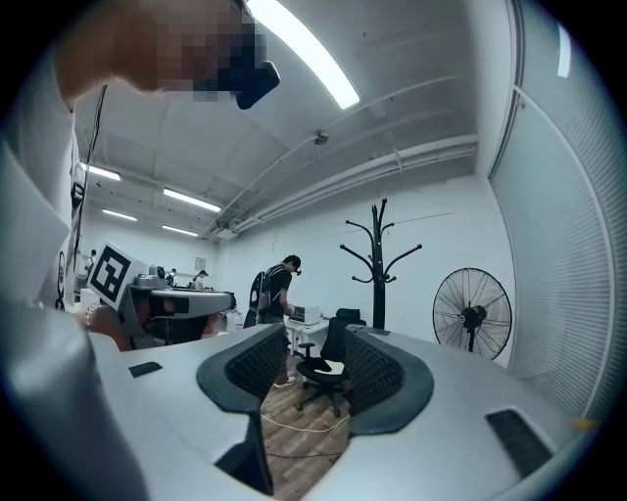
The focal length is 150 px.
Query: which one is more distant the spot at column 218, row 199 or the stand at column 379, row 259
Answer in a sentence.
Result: Measured from the camera, the farther of the spot at column 218, row 199 and the stand at column 379, row 259 is the spot at column 218, row 199.
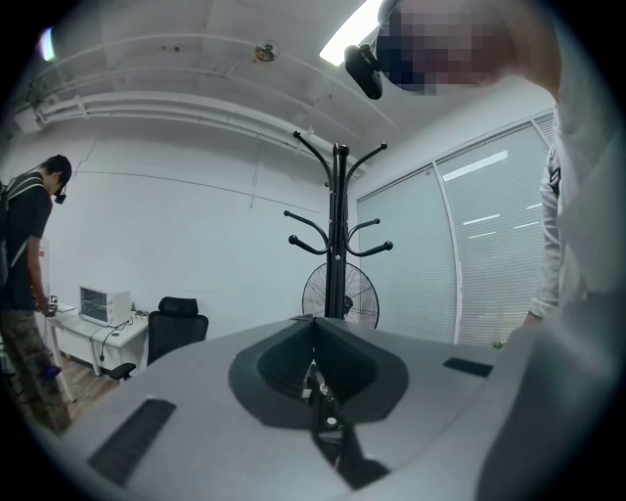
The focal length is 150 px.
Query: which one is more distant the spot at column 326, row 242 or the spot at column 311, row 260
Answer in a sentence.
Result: Measured from the camera, the farther of the spot at column 326, row 242 and the spot at column 311, row 260 is the spot at column 311, row 260.
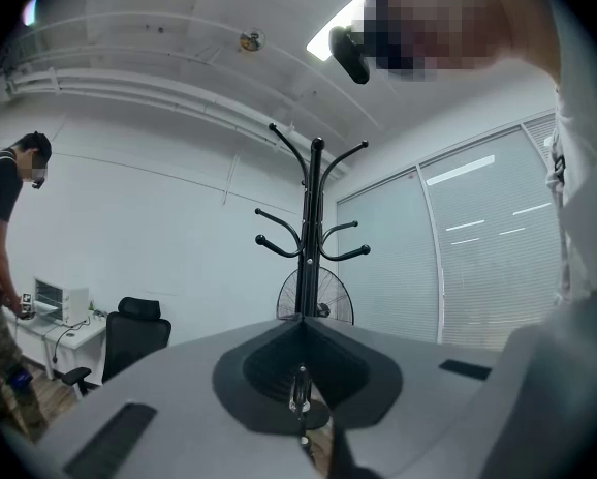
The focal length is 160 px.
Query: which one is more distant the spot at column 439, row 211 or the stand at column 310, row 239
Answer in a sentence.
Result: Measured from the camera, the farther of the spot at column 439, row 211 and the stand at column 310, row 239 is the spot at column 439, row 211.
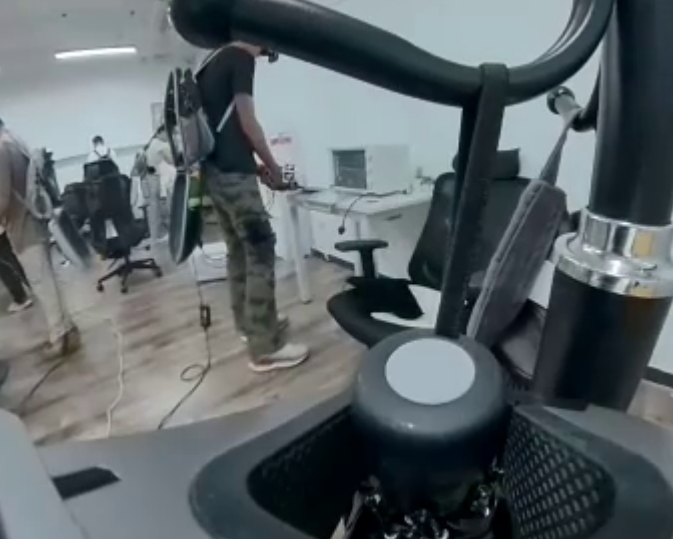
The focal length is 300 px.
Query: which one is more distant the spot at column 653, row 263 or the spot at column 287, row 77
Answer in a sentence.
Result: Measured from the camera, the farther of the spot at column 653, row 263 and the spot at column 287, row 77 is the spot at column 287, row 77.
